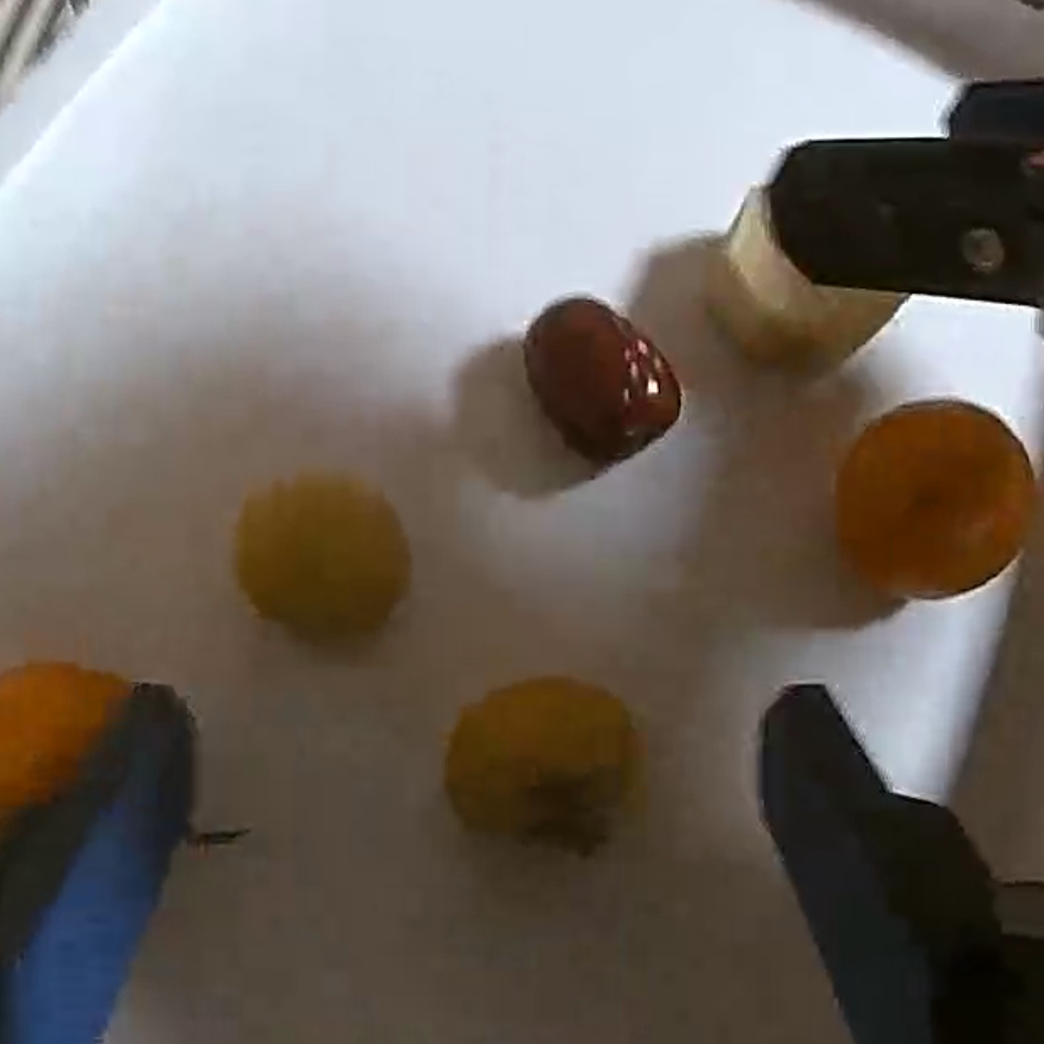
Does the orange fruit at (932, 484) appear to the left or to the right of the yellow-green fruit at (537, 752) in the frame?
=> Right.
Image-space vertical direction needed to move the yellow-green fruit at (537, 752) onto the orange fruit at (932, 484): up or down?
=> Up.
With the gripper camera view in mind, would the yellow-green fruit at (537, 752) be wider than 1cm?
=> Yes.
